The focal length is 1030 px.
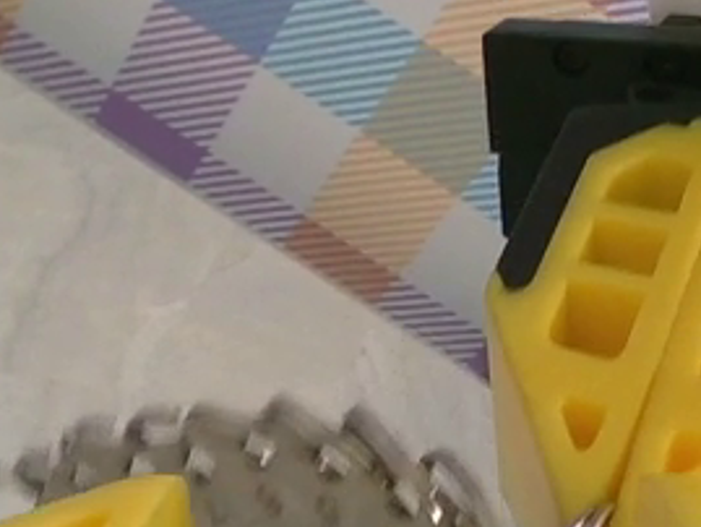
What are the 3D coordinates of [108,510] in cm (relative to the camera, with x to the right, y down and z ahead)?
(-1.9, 2.0, 8.7)

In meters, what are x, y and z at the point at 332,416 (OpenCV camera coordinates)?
(-0.010, 0.092, 0.643)

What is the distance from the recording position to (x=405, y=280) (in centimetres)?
80.7

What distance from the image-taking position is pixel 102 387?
22.75 inches

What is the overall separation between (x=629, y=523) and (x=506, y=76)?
9.6 centimetres

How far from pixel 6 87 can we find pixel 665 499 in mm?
684

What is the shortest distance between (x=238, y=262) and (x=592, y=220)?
575 millimetres

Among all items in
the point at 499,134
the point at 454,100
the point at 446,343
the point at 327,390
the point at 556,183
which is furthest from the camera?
the point at 446,343

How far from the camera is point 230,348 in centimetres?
64.6

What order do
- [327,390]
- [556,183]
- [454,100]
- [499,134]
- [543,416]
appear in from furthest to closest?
1. [454,100]
2. [327,390]
3. [499,134]
4. [556,183]
5. [543,416]

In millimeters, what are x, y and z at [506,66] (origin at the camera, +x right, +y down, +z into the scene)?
(27, -34, 175)

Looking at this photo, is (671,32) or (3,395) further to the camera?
(3,395)

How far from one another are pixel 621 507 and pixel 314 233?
0.699 m

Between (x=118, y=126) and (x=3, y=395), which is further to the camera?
(x=118, y=126)

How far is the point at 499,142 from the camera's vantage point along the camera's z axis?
0.603 feet

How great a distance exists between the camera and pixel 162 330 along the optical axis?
62.7cm

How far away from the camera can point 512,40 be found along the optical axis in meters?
0.173

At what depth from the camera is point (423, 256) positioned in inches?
31.14

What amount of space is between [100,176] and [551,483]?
0.610 meters

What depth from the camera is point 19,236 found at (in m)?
0.620

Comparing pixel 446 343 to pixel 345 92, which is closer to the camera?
pixel 345 92

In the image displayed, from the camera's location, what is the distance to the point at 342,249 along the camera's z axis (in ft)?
2.646

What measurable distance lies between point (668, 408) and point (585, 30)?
78 mm
